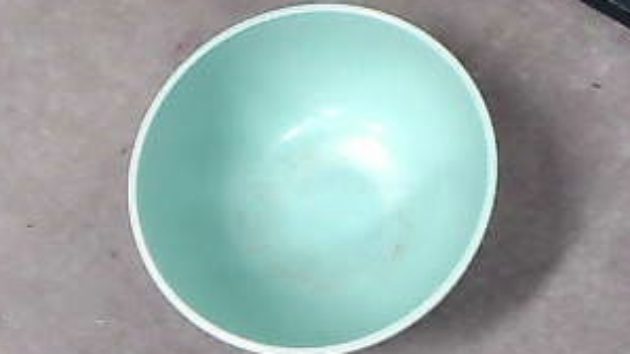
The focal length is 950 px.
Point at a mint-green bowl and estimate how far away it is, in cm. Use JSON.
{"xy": [312, 178], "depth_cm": 36.2}
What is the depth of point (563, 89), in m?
0.347
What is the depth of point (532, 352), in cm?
32.4
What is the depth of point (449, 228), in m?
0.319
